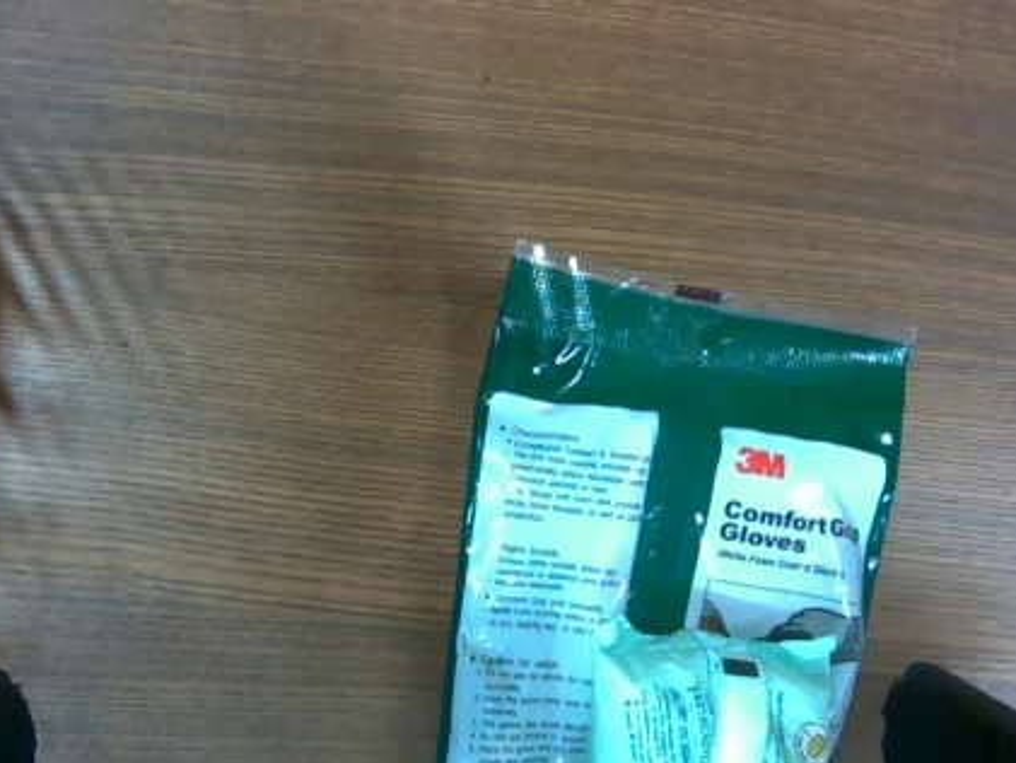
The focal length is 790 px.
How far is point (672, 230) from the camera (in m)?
0.26
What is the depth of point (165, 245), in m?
0.24
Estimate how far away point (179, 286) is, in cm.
23.8
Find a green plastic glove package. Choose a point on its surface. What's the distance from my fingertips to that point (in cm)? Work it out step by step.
Where the fingertips would meet: pixel (471, 713), depth ≈ 9.5 cm
Green plastic glove package: pixel (693, 414), depth ≈ 23.5 cm
Forward = object depth − fingertip depth = 23.5 − 9.5 = 14.0 cm
Right of the fingertips ≈ 6.5 cm
Down from the fingertips ≈ -4.0 cm
Total distance = √(forward² + right² + down²) = √(14.0² + 6.5² + (-4.0)²) = 15.9 cm
